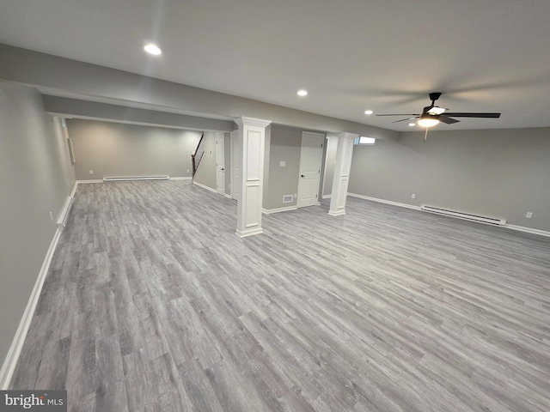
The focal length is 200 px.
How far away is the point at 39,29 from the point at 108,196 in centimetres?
550

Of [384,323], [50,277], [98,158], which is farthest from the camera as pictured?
[98,158]

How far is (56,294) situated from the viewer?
2.12m

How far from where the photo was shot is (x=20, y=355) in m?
1.49

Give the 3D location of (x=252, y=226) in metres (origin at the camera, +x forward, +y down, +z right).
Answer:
(4.02, 0.40, -0.45)

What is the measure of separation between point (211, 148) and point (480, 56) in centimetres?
693

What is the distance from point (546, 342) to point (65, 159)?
30.4 feet

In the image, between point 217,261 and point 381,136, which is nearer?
point 217,261

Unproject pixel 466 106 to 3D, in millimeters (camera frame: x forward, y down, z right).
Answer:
(3074, -1495, 2881)

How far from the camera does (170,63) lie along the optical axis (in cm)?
204

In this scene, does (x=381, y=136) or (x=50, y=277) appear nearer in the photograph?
(x=50, y=277)

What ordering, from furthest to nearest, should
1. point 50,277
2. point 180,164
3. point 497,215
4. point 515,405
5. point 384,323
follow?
point 180,164 > point 497,215 > point 50,277 > point 384,323 > point 515,405

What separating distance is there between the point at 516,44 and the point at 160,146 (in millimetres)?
9954

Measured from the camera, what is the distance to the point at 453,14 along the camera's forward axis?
1.15 metres

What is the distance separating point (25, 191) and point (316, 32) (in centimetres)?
323

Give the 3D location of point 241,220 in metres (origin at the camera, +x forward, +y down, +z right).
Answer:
(3.84, 0.27, -0.64)

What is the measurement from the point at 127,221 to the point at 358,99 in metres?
4.81

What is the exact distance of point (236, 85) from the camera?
2.64 metres

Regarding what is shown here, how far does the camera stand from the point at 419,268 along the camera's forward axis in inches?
120

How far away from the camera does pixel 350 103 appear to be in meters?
3.25

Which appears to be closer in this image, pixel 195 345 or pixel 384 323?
pixel 195 345

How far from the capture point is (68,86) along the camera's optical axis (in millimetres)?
2041

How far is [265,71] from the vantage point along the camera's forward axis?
2141 millimetres
